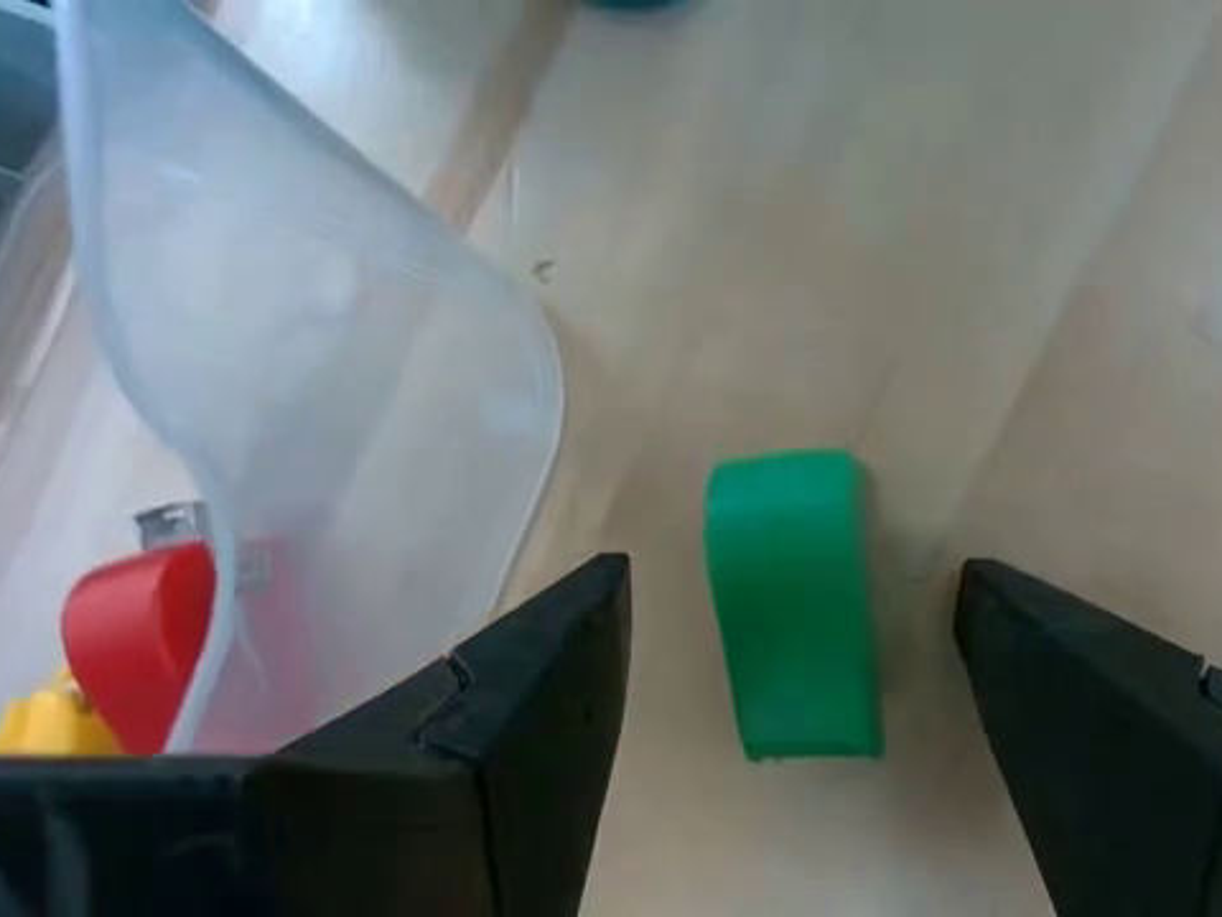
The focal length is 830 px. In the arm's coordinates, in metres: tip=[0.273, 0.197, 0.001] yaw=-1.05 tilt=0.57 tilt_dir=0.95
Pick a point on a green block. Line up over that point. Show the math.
Green block: at (793, 604)
Spot straight below the gripper: (805, 609)
Gap right in the picture ≈ 0.003 m
Gap up in the picture ≈ 0.001 m
Picture right, in the arm's axes = (cos(yaw), sin(yaw)) = (cos(-1.05), sin(-1.05)) = (0.498, -0.867)
Picture up, in the arm's axes = (-sin(yaw), cos(yaw)) = (0.867, 0.498)
Move = gap right × picture right + gap up × picture up = 0.003 × (0.498, -0.867) + 0.001 × (0.867, 0.498) = (0.002, -0.002) m
Goal = tip + move = (0.273, 0.197) + (0.002, -0.002) = (0.275, 0.195) m
Length of the move = √(0.002² + (-0.002)²) = 0.003 m
Lined up to begin with (within 0.02 m)? 0.003 < 0.02, so yes
